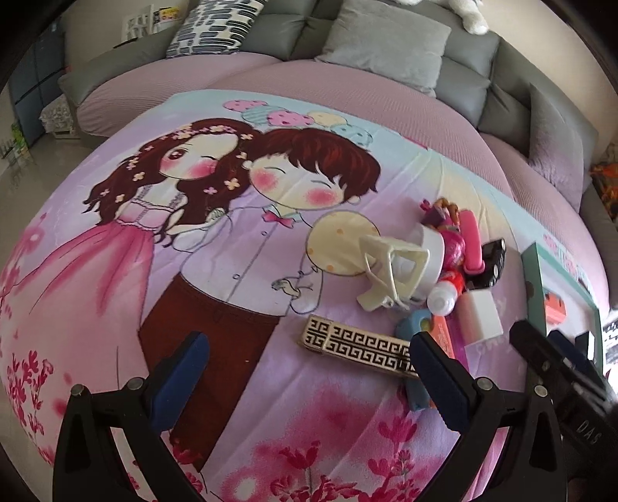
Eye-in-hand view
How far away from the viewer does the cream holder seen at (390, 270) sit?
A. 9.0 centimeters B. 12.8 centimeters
B.
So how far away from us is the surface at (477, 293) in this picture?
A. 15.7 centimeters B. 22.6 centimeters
A.
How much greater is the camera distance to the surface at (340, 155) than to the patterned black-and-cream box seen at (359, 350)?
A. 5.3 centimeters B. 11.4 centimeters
B.
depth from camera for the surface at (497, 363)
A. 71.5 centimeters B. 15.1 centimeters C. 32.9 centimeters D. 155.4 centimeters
B.
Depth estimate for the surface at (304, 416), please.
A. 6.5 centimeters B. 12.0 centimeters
B.
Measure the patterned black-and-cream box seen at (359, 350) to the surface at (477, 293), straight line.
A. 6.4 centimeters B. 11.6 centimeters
B.
